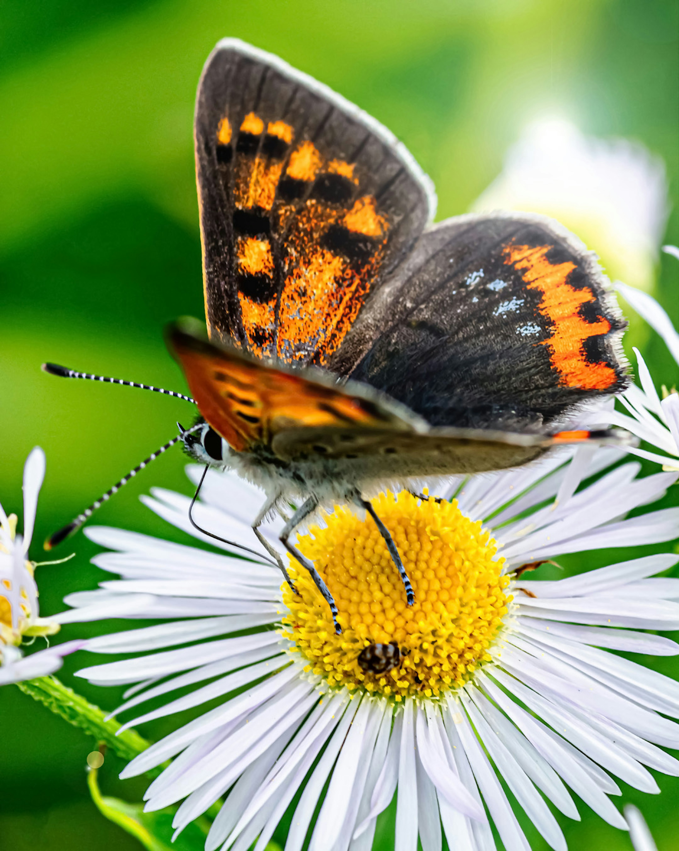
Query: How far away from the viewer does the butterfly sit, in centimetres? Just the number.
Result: 5.3
